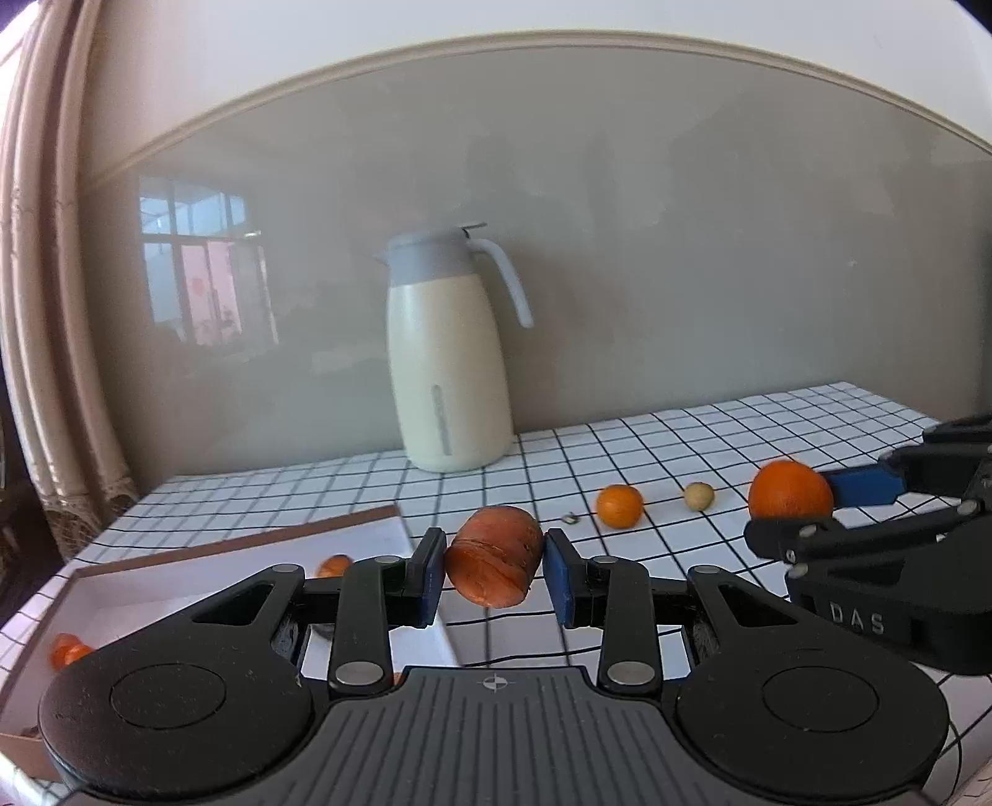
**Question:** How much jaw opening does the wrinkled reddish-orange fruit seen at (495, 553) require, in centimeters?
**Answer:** Somewhere near 2.8 cm.

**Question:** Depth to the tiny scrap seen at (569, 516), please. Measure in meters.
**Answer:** About 0.403 m.

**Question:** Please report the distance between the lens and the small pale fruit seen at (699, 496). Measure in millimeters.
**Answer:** Approximately 368 mm.

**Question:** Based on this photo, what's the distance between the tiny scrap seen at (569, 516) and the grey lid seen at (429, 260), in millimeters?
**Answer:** My estimate is 299 mm.

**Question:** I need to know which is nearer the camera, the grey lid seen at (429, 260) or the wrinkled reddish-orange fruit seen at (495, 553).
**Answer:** The wrinkled reddish-orange fruit is closer.

